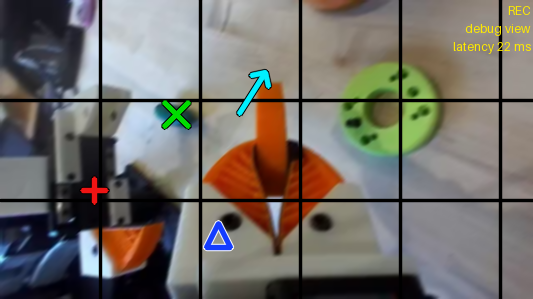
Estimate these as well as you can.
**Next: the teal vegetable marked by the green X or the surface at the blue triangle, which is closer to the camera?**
the surface at the blue triangle

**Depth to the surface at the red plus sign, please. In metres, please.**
Maybe 0.32 meters.

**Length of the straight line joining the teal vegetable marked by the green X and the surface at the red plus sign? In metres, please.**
Approximately 0.18 meters.

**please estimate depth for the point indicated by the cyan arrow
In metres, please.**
Depth: 0.41 meters.

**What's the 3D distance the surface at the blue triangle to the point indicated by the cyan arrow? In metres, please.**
0.31 meters

